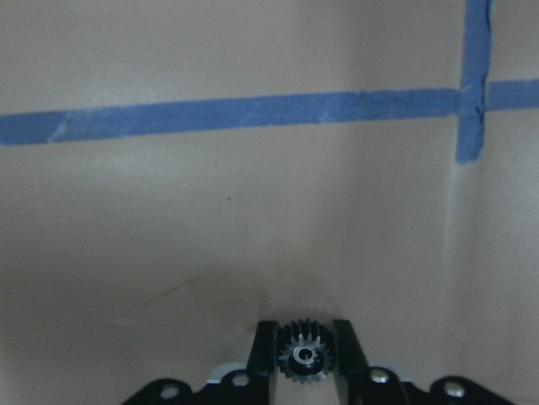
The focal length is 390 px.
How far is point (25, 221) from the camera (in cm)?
13.7
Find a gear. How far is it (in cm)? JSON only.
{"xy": [306, 342], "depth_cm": 13.9}
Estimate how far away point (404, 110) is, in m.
0.135
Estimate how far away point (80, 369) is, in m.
0.153
